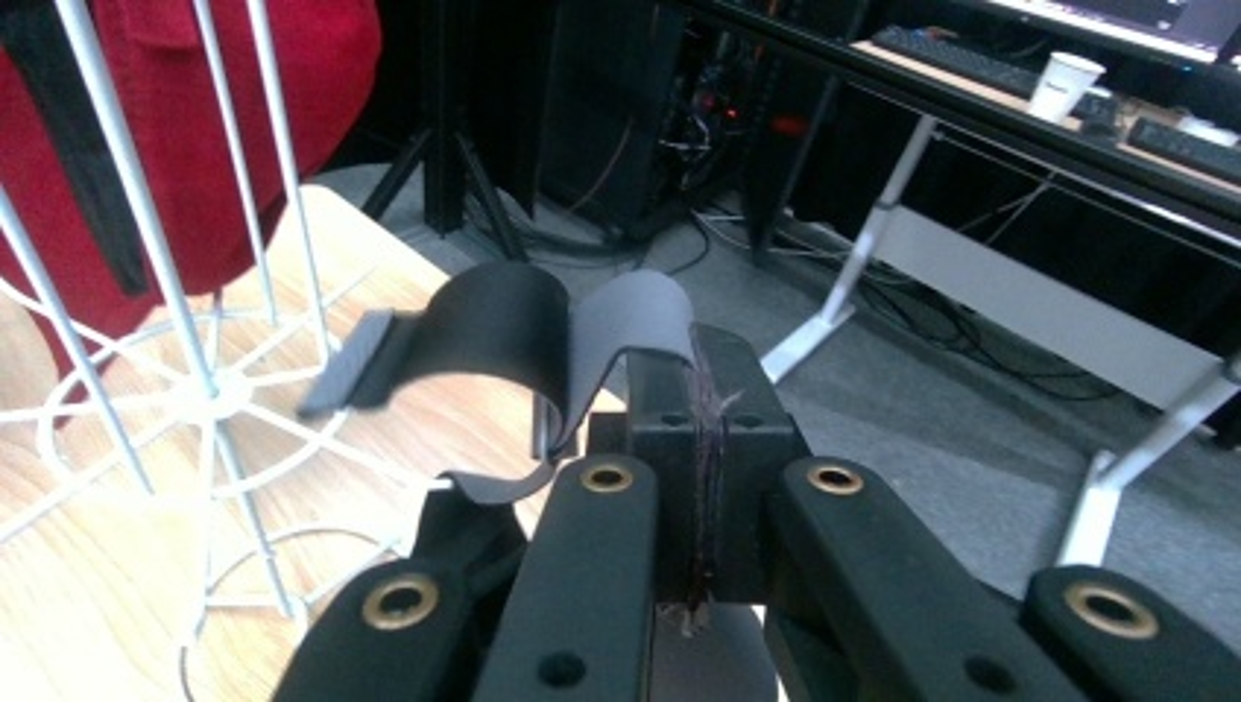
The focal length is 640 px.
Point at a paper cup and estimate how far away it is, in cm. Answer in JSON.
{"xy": [1060, 80], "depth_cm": 97.1}
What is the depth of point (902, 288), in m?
1.98
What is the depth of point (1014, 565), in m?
1.28
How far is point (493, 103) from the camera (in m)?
1.62
